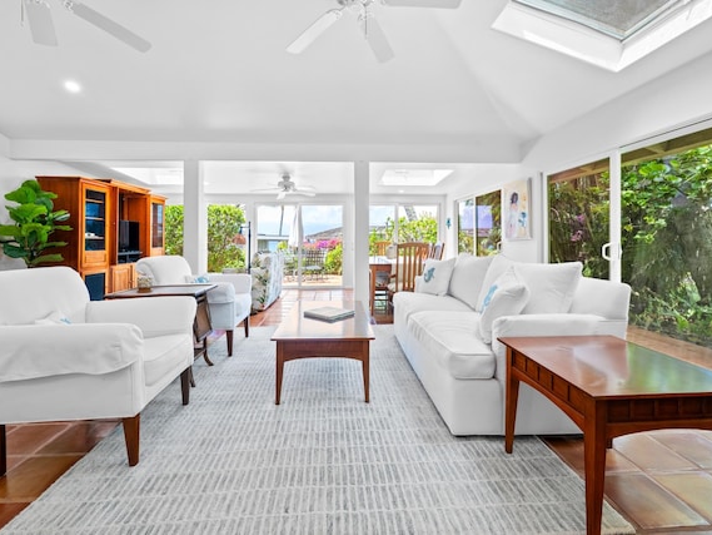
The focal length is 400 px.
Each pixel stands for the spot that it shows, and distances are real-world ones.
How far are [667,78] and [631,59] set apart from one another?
29 centimetres

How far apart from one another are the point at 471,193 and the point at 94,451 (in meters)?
6.60

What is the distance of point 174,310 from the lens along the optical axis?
8.24 ft

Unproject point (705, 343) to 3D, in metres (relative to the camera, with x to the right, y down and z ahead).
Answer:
(2.44, 0.53, 2.79)

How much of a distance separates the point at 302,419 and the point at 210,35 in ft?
11.5

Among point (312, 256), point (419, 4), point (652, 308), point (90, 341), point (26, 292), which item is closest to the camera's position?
point (90, 341)

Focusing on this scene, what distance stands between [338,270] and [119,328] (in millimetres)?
7218

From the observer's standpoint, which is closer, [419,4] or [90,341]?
[90,341]

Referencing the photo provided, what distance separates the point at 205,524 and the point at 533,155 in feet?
16.3

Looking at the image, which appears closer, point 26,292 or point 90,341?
point 90,341

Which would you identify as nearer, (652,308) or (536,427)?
(536,427)

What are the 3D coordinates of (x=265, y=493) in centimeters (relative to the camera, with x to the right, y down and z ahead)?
(-37, 93, 164)

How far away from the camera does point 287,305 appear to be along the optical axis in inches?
257

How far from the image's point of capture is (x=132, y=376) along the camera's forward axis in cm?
183

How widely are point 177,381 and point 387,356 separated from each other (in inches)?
68.4

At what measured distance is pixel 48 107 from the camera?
4413 mm

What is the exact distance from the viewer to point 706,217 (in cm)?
274

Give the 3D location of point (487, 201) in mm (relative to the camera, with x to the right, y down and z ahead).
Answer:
(2139, -1079, 6488)

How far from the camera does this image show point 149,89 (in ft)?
13.9

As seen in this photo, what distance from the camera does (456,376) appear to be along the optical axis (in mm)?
2102

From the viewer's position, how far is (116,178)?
23.8 ft

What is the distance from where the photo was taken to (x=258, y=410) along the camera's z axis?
2458 mm

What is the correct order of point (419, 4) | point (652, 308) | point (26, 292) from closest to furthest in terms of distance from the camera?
1. point (26, 292)
2. point (419, 4)
3. point (652, 308)
